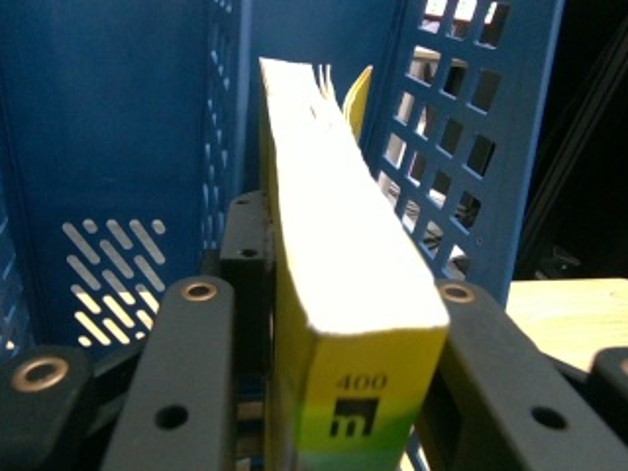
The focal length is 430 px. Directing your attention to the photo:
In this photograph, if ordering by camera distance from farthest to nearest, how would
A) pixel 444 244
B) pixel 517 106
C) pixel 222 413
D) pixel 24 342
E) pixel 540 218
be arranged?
pixel 540 218
pixel 24 342
pixel 444 244
pixel 517 106
pixel 222 413

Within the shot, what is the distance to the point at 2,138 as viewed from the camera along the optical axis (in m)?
0.161

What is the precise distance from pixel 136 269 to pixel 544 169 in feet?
5.066

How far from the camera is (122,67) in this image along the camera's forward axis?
0.166 m

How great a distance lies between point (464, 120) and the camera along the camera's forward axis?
14.9 centimetres

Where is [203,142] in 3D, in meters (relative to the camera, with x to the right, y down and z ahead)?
(-0.049, -0.041, 0.185)

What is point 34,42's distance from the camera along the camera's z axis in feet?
0.500

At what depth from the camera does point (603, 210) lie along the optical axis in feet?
4.517

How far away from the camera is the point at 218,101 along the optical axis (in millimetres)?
127

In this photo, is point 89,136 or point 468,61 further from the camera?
point 89,136

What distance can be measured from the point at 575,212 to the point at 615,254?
0.166 m

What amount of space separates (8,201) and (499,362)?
0.627ft

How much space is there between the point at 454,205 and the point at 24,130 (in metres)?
0.173

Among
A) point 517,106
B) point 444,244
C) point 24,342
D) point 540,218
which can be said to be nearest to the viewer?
point 517,106

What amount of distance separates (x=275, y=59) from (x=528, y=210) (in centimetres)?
153.7

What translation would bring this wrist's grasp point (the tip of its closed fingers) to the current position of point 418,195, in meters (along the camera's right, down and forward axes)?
(0.047, -0.012, 0.068)

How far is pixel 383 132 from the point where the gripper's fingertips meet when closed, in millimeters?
109

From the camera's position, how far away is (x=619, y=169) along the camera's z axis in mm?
1323

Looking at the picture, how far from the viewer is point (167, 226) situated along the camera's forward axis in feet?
0.690

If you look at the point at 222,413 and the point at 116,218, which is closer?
the point at 222,413

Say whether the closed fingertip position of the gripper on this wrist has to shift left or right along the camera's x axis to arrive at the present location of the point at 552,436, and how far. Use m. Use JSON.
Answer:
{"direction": "right", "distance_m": 0.033}

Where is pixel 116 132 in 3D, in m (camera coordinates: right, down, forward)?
(-0.086, -0.045, 0.179)

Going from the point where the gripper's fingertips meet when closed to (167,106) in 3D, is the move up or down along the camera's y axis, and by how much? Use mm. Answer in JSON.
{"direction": "up", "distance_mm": 51}

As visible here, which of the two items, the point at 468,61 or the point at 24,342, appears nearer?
the point at 468,61

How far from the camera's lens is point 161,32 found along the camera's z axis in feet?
0.538

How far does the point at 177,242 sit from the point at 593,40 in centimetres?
148.0

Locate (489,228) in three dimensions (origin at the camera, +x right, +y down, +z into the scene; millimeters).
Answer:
(55, -2, 138)
